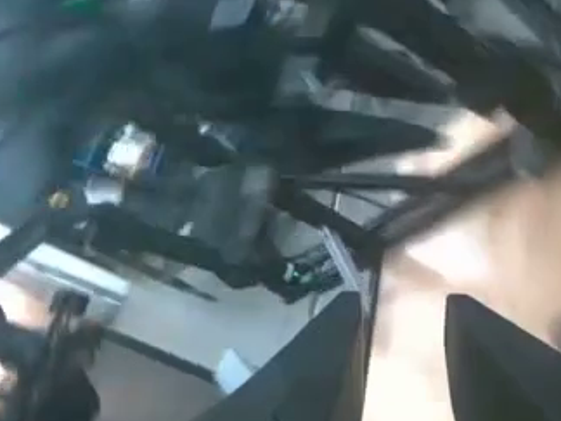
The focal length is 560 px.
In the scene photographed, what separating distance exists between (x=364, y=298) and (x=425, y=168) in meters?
0.228

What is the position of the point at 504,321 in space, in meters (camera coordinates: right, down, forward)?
(0.037, 0.018, 0.088)

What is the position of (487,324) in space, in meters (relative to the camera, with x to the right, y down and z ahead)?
(0.033, 0.018, 0.087)

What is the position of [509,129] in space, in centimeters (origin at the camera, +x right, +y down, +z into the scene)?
(31.2, -11.1, 73.6)

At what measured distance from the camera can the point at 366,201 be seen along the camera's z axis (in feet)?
2.859

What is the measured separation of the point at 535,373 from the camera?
68 millimetres

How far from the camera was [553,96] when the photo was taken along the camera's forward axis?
0.626 m

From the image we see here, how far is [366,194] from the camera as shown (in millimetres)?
872

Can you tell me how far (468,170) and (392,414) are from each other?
35.0cm

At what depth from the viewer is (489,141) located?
778mm

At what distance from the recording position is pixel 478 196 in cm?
74.7

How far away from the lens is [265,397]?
0.065 m

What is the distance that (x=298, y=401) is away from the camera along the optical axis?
6.4cm

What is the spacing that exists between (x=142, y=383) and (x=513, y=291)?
4.207 ft

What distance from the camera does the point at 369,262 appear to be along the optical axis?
0.893 m
